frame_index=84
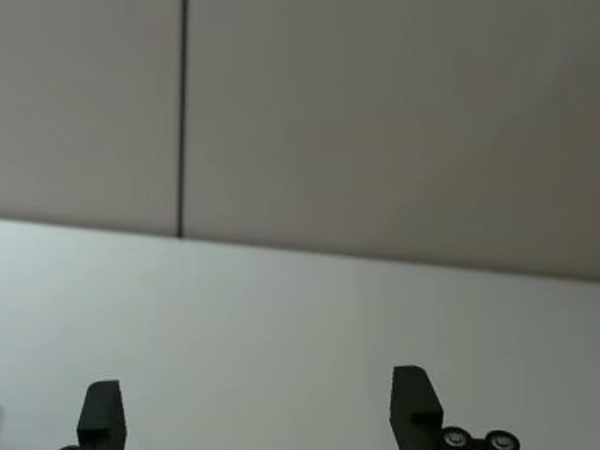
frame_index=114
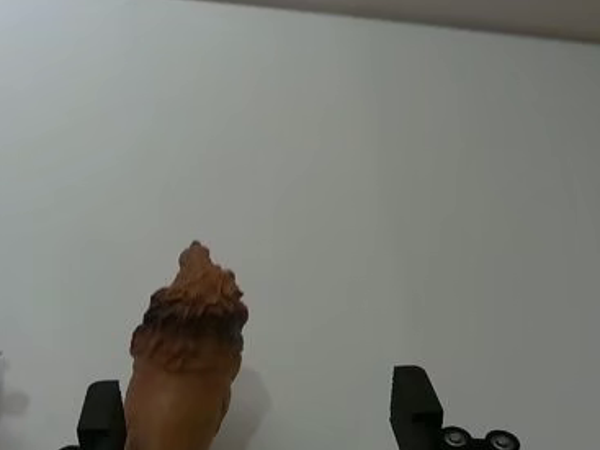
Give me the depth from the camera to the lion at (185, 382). ~16.3 centimetres
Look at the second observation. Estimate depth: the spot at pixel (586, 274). ~31.1 centimetres
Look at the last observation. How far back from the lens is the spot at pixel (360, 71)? ~40.4 centimetres
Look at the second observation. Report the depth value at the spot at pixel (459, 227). ~32.0 centimetres
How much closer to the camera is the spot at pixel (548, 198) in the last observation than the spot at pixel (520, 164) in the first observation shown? 18.1 centimetres
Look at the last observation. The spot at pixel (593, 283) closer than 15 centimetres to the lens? No
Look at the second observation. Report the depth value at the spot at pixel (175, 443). ~15.9 centimetres
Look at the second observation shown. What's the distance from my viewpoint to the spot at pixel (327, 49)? ~41.7 centimetres
